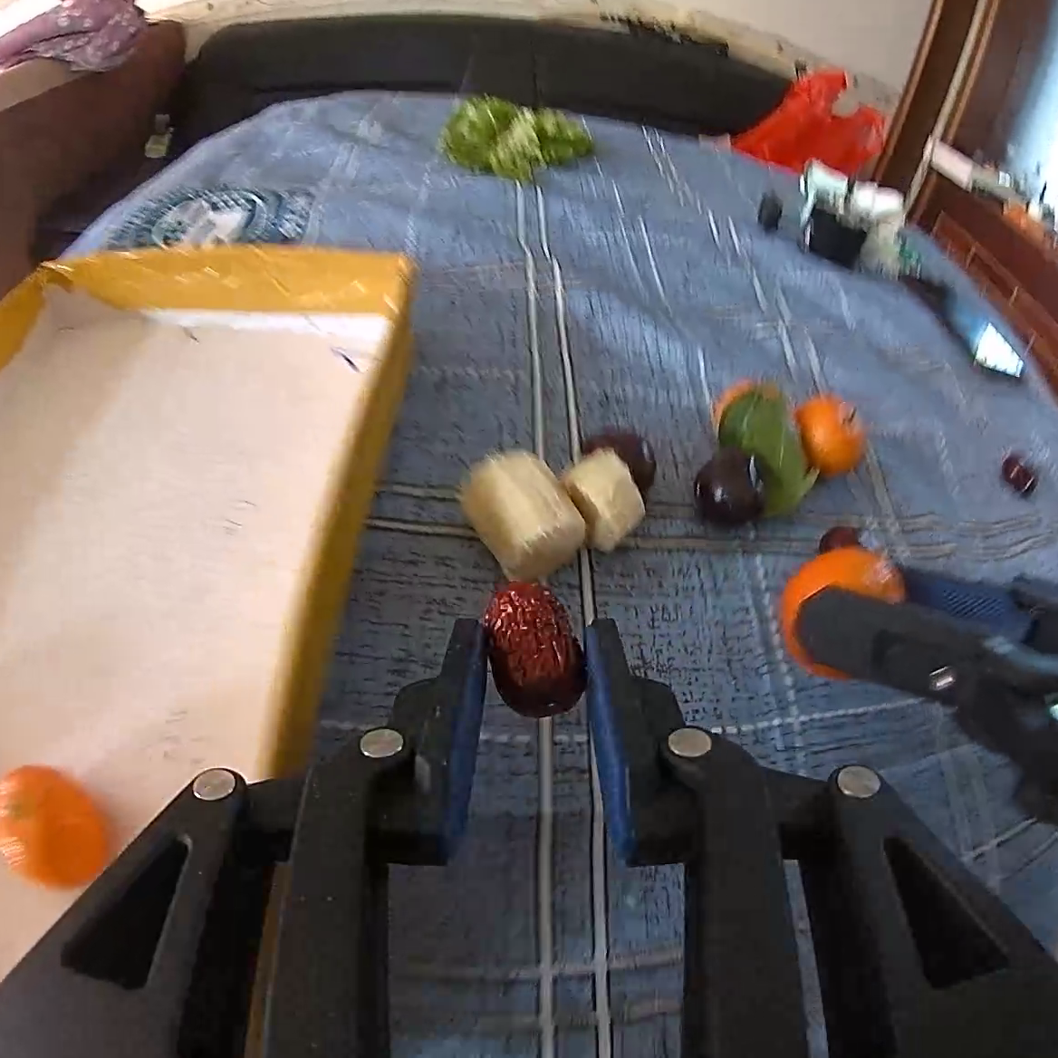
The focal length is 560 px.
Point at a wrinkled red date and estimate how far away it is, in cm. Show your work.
Location: (530, 660)
Endpoints: (516, 581), (552, 716)
Apparent size = sqrt((552 - 516)^2 + (716 - 581)^2) = 140 px
Physical size ≈ 3.1 cm
Distance = focal length * physical size / apparent size = 560 * 3.1 / 140 = 12.4 cm
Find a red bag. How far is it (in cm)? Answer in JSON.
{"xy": [811, 121], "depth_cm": 88.0}
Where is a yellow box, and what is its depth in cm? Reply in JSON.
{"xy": [349, 461], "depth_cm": 15.2}
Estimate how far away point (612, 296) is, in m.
0.286
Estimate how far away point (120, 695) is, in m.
0.125
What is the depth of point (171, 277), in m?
0.223
